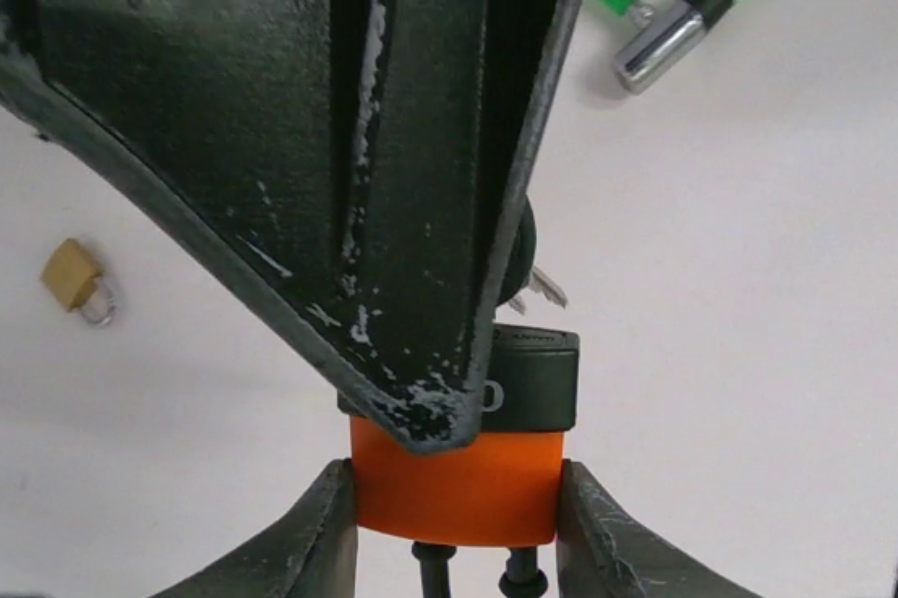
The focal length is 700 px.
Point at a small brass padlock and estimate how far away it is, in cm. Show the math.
Position in the image: (72, 276)
Edges: (52, 256), (112, 317)
Size in pixels = sqrt((112 - 52)**2 + (317 - 256)**2) = 86 px
Actual size ~ 5.7 cm
Distance from the camera = focal length * actual size / size in pixels = 700 * 5.7 / 86 = 46.4 cm
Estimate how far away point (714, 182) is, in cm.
32.9
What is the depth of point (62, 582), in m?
0.47
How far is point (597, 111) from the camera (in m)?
0.34
